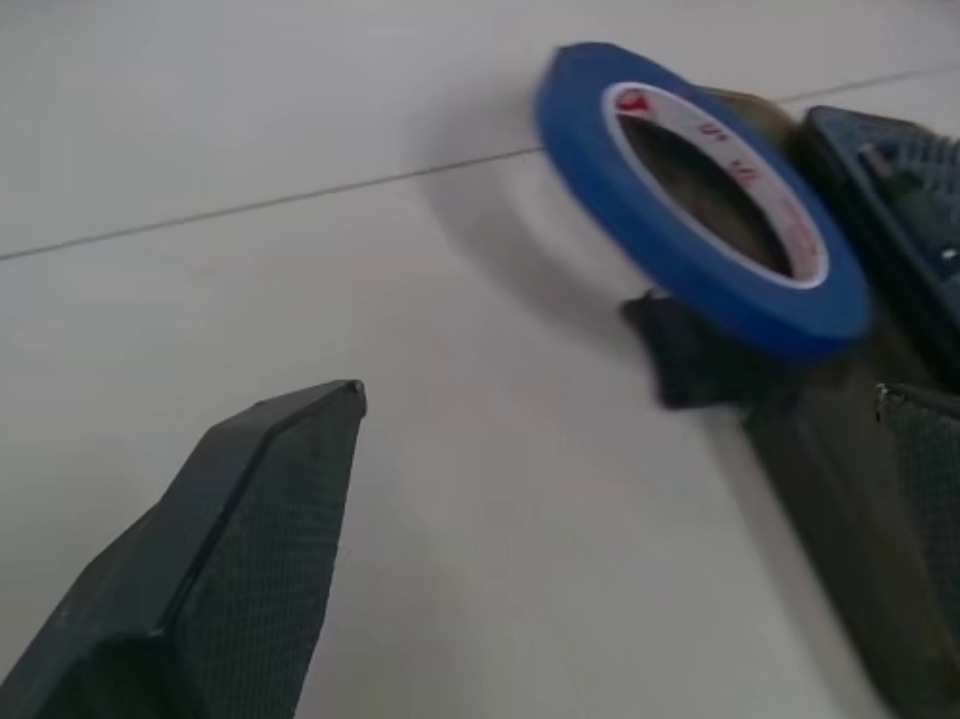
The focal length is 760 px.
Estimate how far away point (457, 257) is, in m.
0.191
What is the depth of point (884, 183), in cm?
25.4
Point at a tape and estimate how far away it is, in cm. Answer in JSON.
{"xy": [801, 307], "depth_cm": 19.0}
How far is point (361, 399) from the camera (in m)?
0.103
